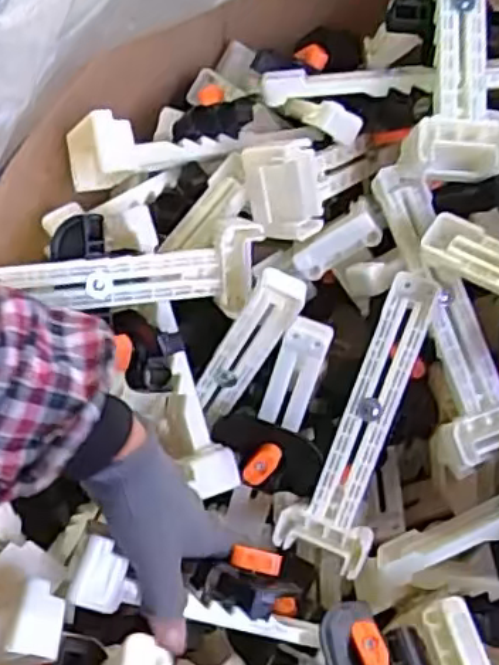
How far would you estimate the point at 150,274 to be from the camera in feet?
1.69

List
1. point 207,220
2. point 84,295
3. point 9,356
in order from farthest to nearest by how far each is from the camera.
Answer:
point 207,220, point 84,295, point 9,356

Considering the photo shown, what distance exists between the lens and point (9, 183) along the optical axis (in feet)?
1.82

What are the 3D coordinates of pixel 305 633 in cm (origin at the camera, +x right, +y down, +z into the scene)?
(3.4, 18.6, 48.9)

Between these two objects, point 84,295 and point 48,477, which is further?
point 84,295

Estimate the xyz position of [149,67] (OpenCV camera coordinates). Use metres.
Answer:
(-0.075, -0.197, 0.600)

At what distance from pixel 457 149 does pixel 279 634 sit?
12.76 inches

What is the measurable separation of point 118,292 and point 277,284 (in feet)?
0.34

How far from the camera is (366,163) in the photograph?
23.67 inches

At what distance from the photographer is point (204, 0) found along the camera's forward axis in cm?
54.6

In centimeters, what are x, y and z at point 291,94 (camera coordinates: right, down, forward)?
(2.9, -16.9, 58.0)

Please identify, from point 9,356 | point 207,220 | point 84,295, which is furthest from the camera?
point 207,220

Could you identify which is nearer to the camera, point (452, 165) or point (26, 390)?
point (26, 390)

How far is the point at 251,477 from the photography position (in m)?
0.54

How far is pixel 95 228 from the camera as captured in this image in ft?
1.70

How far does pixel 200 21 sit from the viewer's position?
0.61 metres

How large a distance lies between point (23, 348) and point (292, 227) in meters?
0.22

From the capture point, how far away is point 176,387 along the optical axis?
1.762ft

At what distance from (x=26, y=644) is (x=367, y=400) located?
26.1 cm

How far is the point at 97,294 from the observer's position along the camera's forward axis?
1.667 feet

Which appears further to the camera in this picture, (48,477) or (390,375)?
(390,375)

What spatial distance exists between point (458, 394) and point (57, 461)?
0.28 meters

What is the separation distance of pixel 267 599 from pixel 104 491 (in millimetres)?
114
